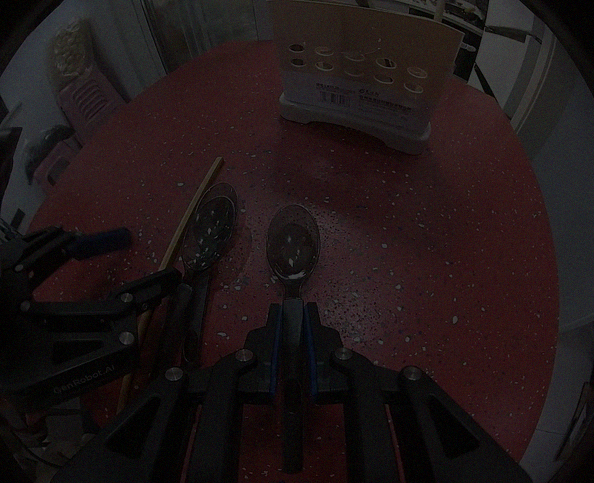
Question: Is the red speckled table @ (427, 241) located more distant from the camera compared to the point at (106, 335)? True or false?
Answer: true

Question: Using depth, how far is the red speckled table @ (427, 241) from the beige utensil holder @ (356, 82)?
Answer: I'd say 5.3 in.

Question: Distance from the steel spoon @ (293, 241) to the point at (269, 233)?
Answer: Roughly 0.6 in in a straight line.

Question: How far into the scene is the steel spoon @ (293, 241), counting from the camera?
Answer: About 5.3 in.

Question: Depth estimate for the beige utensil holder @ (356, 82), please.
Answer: Close to 5.4 in.

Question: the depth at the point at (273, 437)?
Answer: 3.9 in, roughly.

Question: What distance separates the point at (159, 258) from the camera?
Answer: It's roughly 5.9 in from the lens.

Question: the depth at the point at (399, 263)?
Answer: Close to 5.4 in.

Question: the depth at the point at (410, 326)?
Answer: The point at (410, 326) sits about 4.8 in away.

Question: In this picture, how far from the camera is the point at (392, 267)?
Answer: Estimated at 5.4 in.

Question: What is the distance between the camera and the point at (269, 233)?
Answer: Looks like 5.5 in.

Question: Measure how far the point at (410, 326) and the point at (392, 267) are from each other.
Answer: I get 1.6 in.

